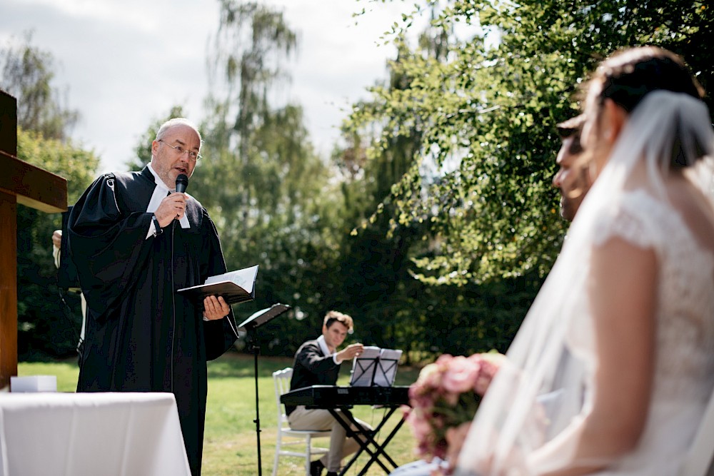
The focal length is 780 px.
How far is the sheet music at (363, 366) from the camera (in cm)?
674.2
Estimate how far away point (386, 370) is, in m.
6.902
